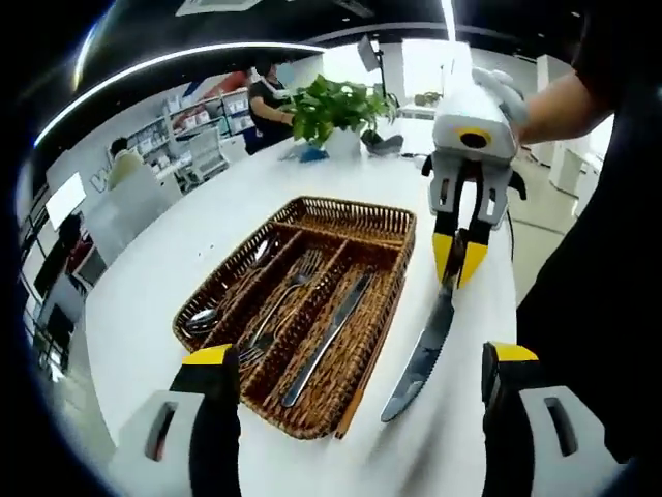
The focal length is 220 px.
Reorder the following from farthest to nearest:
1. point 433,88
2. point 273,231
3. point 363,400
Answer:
point 433,88 > point 273,231 > point 363,400

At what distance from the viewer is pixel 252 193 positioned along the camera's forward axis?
62.3cm

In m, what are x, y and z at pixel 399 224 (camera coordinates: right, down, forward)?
(0.085, -0.054, 0.376)

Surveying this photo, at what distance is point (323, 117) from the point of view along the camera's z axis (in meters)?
0.61

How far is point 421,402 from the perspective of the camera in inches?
7.30

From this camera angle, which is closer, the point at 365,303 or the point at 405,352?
the point at 405,352

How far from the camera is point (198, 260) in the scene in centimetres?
39.9

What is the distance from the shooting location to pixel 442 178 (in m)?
0.20

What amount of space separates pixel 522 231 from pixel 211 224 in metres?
2.10

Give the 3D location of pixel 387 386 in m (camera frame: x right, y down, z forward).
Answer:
(0.039, 0.145, 0.206)

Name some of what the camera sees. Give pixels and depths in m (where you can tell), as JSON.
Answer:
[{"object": "knife", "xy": [423, 351]}, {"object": "wicker basket", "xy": [310, 310], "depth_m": 0.261}, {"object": "white counter", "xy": [155, 279]}]

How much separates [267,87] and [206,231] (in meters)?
1.26

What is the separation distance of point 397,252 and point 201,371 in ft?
0.87

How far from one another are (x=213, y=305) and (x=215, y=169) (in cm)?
259.0

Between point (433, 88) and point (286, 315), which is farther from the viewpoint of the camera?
point (433, 88)

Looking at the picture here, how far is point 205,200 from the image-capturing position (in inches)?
26.32

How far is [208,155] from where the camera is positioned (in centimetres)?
199.1

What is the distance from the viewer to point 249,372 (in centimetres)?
21.5
